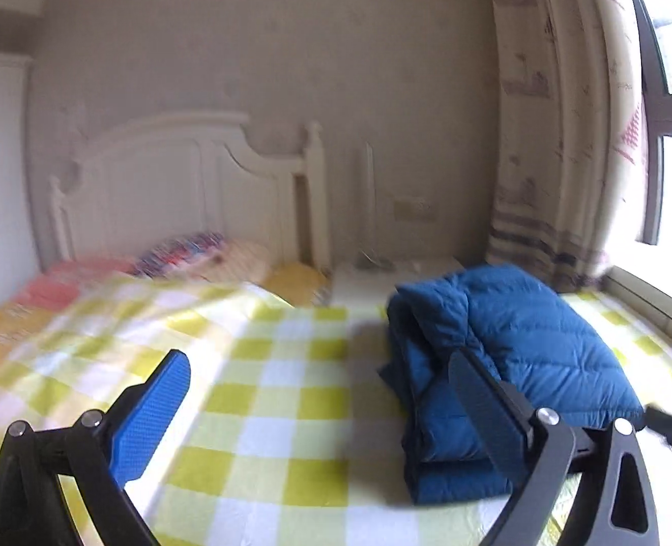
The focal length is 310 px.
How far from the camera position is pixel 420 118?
1.05 metres

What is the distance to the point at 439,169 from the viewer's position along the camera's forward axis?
111.3cm

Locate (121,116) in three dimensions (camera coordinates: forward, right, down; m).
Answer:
(1.047, -0.960, -0.701)

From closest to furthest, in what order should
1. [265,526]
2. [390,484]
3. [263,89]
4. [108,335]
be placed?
[265,526], [390,484], [108,335], [263,89]

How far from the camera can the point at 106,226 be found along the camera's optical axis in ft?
3.88

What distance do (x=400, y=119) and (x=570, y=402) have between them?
3.631 feet

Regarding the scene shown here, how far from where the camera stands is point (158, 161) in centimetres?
108.7

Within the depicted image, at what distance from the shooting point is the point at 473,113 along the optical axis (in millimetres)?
1028

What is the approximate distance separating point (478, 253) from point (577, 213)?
0.62 m

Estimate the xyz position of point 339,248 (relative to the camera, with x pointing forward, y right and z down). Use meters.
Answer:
(1.216, 0.012, -0.096)

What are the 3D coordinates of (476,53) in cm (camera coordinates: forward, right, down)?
(93.2, 57.2, -85.8)

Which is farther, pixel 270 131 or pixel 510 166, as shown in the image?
pixel 270 131

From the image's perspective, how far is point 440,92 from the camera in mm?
1011

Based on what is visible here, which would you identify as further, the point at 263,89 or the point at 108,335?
the point at 263,89

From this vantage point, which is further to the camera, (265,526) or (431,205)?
(431,205)

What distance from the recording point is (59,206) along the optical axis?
113.4cm

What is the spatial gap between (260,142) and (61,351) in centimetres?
100.3

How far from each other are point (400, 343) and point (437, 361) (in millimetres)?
66

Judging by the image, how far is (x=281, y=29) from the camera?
3.107 ft

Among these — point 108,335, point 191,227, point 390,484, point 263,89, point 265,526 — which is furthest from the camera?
point 191,227

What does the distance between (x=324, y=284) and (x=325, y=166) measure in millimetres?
437

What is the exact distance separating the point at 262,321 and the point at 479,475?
1.333ft

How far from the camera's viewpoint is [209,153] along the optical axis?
1.08 m
